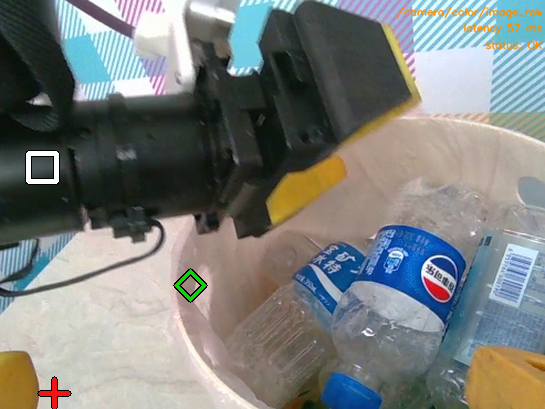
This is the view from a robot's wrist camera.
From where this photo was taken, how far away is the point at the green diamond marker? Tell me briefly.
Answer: That's 29.0 centimetres.
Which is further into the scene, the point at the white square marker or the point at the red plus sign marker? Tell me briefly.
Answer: My answer is the point at the red plus sign marker.
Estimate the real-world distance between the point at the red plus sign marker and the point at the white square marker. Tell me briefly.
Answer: I'd say 55.9 centimetres.
